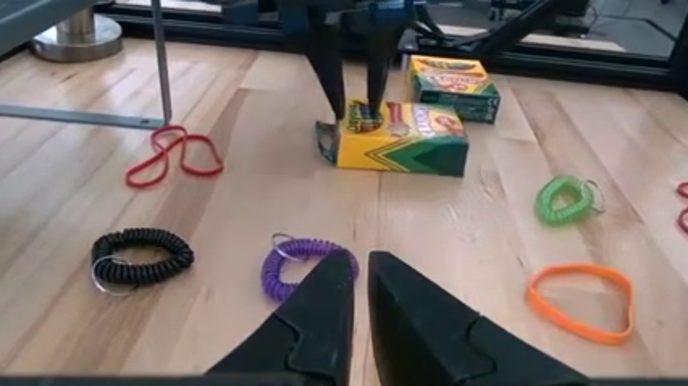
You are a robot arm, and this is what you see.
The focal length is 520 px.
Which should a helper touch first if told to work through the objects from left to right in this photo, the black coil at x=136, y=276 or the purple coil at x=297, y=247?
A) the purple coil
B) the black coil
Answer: B
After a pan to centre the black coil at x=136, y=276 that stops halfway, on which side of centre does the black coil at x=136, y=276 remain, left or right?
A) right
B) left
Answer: B
